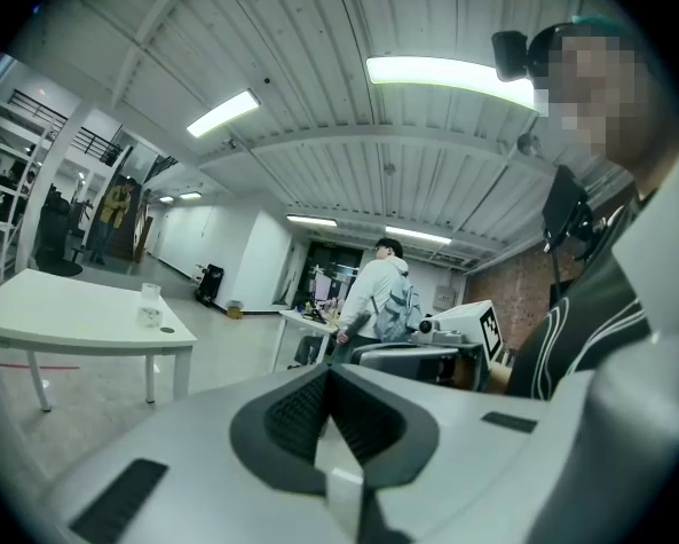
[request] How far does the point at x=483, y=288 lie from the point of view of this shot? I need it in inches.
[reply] 119 in.
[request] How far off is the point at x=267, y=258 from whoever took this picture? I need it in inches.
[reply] 146 in.
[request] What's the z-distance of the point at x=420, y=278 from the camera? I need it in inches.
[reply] 158 in.
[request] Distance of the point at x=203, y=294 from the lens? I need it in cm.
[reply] 296 cm.
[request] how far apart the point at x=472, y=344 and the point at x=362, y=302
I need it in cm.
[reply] 104 cm.
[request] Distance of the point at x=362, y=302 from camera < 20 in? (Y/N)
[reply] N.
